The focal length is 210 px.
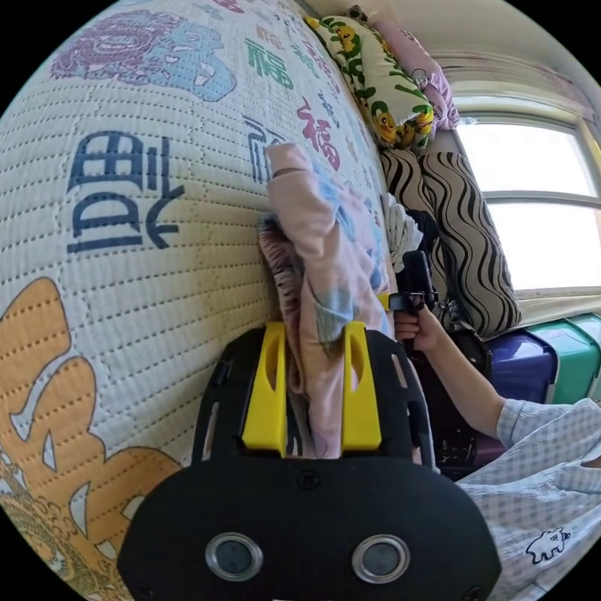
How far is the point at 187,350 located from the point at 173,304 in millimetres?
22

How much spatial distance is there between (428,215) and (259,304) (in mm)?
835

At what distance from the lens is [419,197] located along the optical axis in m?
0.797

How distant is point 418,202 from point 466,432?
3.308 feet

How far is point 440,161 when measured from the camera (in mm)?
750

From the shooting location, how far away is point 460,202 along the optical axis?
0.728 m

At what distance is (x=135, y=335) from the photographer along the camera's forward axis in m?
0.070

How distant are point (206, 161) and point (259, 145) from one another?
0.058 meters

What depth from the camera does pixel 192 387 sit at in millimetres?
88

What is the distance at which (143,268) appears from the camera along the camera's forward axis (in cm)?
7.4

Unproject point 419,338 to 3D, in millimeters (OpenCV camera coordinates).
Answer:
(237, 72, 368)

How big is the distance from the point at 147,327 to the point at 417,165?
1.169 metres

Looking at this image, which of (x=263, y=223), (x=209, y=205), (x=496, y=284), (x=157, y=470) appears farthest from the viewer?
(x=496, y=284)

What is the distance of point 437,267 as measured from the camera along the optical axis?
2.644 feet

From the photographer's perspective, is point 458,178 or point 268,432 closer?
point 268,432

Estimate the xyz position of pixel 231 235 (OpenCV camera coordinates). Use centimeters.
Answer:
(-4.0, -3.8, 11.5)

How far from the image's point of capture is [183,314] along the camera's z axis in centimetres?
8.9

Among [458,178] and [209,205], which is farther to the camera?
[458,178]

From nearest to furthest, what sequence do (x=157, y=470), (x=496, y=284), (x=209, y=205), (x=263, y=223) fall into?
(x=157, y=470), (x=209, y=205), (x=263, y=223), (x=496, y=284)

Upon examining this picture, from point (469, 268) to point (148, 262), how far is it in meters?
1.058

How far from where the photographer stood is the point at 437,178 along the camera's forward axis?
0.764 meters

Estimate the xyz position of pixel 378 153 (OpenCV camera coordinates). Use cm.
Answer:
(35.0, -70.4, 80.6)

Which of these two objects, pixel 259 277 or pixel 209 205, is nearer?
pixel 209 205
